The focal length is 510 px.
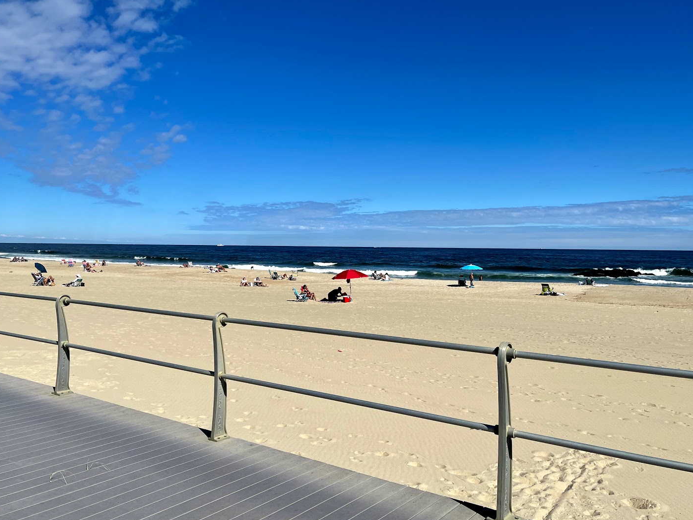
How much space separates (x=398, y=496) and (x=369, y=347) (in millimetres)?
8439

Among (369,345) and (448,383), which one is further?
(369,345)

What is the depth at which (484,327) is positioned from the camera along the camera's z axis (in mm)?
16306

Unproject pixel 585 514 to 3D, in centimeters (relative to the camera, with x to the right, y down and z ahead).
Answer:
(203, 216, 437)

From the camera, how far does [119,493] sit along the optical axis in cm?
339

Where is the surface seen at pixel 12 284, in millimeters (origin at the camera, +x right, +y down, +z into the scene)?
(-19729, 1428, 30229)

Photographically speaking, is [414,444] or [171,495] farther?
[414,444]

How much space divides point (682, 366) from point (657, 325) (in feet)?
26.0

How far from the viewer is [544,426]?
679 centimetres

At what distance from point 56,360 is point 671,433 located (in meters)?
10.3

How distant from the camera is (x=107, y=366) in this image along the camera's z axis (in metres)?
9.29

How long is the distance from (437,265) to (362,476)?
6368 centimetres

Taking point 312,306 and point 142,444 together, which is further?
point 312,306

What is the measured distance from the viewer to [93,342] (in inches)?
445

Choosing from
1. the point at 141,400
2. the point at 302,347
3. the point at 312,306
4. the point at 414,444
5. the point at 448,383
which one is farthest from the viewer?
the point at 312,306

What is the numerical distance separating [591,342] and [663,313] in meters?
10.1

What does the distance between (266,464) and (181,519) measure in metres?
0.92

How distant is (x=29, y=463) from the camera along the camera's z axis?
3869mm

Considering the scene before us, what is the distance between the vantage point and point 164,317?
1641cm

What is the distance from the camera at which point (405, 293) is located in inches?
1224

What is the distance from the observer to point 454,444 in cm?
614

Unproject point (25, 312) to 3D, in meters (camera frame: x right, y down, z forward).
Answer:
(-9.83, 1.60, 15.68)

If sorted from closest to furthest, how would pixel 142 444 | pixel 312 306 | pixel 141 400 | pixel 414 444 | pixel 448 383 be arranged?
pixel 142 444
pixel 414 444
pixel 141 400
pixel 448 383
pixel 312 306
